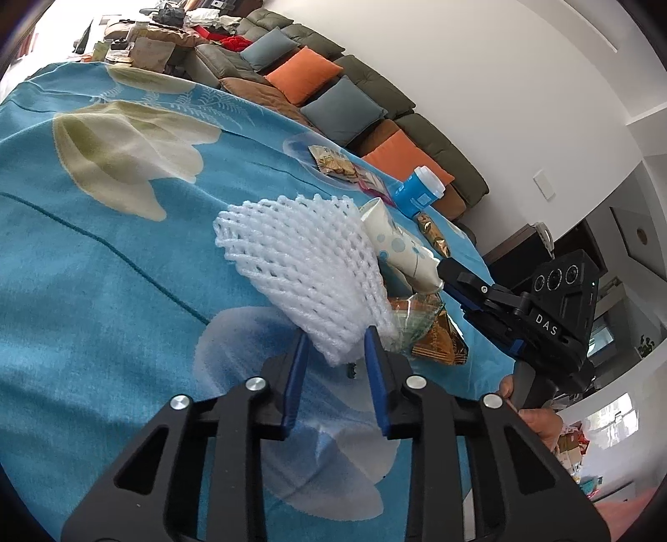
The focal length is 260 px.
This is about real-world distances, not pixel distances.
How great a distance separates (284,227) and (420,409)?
104mm

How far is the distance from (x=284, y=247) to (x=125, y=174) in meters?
0.113

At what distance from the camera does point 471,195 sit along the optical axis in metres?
1.316

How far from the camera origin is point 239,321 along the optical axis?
4.86 inches

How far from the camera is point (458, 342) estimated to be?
21.4 centimetres

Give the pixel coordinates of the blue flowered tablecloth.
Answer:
(104, 292)

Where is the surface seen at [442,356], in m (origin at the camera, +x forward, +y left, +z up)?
(0.201, -0.092, -0.076)

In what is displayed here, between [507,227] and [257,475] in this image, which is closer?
[257,475]

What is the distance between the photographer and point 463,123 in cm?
132.1

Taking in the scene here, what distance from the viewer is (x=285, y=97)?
4.505 ft

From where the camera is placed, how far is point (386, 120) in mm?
1321

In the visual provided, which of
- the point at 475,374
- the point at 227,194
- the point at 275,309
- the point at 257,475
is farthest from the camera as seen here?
the point at 475,374

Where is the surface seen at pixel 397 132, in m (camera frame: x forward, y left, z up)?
(1.263, -0.340, 0.766)

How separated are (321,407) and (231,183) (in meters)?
0.165

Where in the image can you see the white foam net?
(303,271)

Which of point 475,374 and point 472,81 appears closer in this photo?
point 475,374

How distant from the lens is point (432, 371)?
0.208 m

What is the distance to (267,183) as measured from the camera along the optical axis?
20.2 centimetres

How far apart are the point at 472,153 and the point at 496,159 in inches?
6.44
